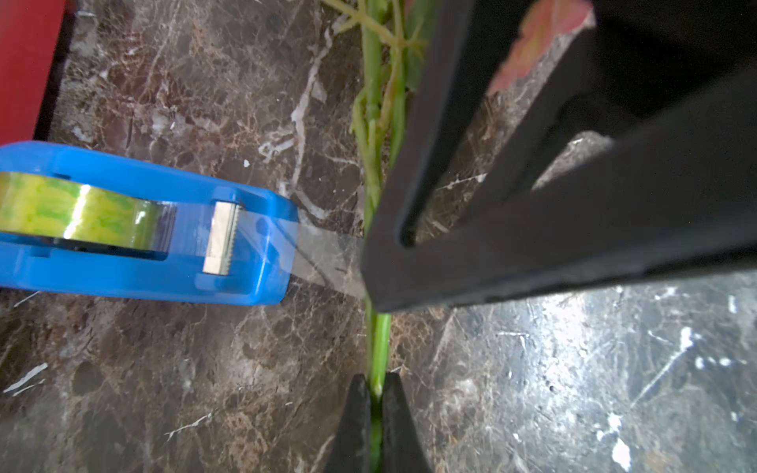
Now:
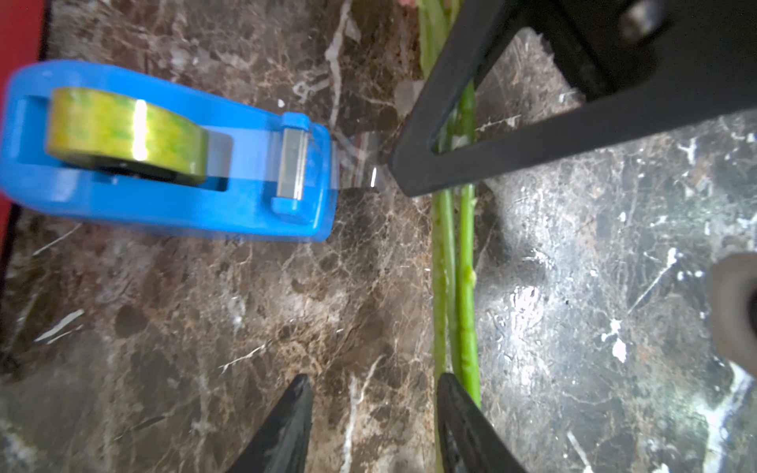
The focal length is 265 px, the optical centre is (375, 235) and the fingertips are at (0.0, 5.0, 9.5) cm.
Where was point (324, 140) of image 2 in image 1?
[271, 206]
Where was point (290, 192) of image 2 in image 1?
[215, 266]
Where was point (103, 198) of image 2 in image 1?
[43, 271]
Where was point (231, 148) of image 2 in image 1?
[174, 217]
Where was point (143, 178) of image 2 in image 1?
[82, 251]
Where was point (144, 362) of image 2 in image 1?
[94, 422]
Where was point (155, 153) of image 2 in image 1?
[81, 230]
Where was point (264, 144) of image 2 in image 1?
[202, 214]
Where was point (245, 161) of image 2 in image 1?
[184, 231]
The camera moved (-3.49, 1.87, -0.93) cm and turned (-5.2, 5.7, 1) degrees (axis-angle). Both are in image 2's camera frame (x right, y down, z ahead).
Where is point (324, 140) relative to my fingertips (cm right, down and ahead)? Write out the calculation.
In image 1: (271, 206)
Lens distortion: small
With the camera's turn undone = (271, 206) rotated by (5.2, -5.7, -1) degrees = (237, 182)
Parallax in x = 237 - 324 = -87 px
Pixels from centre = 237 - 375 = -138 px
Depth = (focal length * move right - pixels from centre * move ahead) / parallax = (265 * (-3.49) - (-138) * (-0.93)) / (-87) = (-924.85 - 128.34) / (-87) = -1053.19 / (-87) = 12.1 cm
Right of the camera ~ -2.3 cm
Down from the camera ~ -4.1 cm
From the fingertips = (right, down, depth) - fingertips = (-2.3, -4.1, 12.1) - (0.0, 5.0, 9.5) = (-2.3, -9.1, 2.6) cm
Between the fingers? no
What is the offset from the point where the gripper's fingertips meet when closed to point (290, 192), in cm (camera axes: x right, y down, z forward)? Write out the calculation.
In image 1: (215, 266)
Lens distortion: small
With the camera's turn undone = (215, 266) rotated by (5.2, -5.7, -1) degrees = (178, 246)
Parallax in x = 178 - 290 = -112 px
Pixels from centre = 178 - 375 = -197 px
Depth = (focal length * move right - pixels from centre * move ahead) / parallax = (265 * (-3.49) - (-197) * (-0.93)) / (-112) = (-924.85 - 183.21) / (-112) = -1108.06 / (-112) = 9.9 cm
Right of the camera = (x - centre x) * depth / focal length = (290 - 375) * 9.9 / 265 = -3.2 cm
Down from the camera = (y - centre y) * depth / focal length = (192 - 235) * 9.9 / 265 = -1.6 cm
From the fingertips = (right, down, depth) - fingertips = (-3.2, -1.6, 9.9) - (0.0, 5.0, 9.5) = (-3.2, -6.6, 0.4) cm
Between the fingers? no
